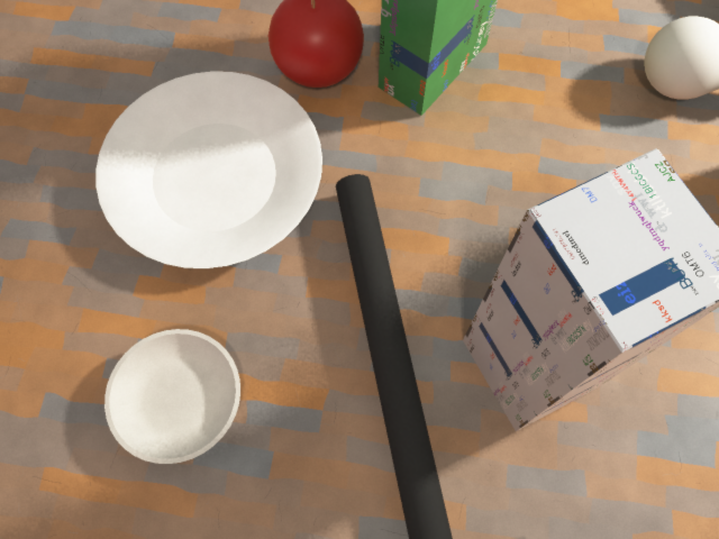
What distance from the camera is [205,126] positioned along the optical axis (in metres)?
0.521

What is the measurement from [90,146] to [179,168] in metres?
0.073

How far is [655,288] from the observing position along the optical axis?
27.0cm

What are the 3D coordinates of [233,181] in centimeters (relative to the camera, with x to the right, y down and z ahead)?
(-9.2, -6.4, 50.4)

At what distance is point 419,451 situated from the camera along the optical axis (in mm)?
412

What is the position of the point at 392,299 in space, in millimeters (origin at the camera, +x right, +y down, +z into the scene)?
(22, 19, 450)

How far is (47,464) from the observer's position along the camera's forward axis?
0.434 meters

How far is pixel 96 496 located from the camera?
0.426m

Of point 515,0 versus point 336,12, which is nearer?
point 336,12

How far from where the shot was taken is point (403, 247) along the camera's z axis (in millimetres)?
488

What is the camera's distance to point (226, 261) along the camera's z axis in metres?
0.462

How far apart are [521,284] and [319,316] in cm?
18.0

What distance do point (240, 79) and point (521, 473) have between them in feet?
1.117

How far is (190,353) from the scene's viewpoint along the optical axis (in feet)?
1.487

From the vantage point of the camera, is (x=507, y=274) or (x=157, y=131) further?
(x=157, y=131)

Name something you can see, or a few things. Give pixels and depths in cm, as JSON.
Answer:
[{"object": "plate", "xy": [209, 170], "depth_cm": 50.7}, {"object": "bowl", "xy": [172, 396], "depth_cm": 44.5}, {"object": "box", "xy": [594, 286], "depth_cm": 27.0}]

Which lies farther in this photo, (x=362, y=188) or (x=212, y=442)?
(x=362, y=188)

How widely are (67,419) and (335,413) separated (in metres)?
0.171
